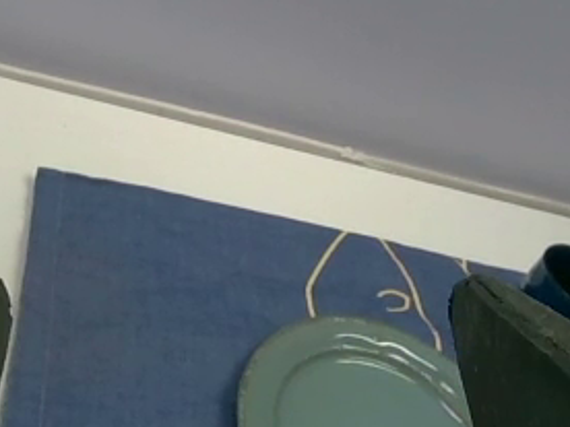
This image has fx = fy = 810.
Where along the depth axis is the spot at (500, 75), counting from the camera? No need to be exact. 82 cm
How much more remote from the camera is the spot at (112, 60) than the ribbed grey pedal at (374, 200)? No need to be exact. Not in view
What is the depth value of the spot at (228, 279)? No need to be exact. 63 cm
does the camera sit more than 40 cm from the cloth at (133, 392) Yes
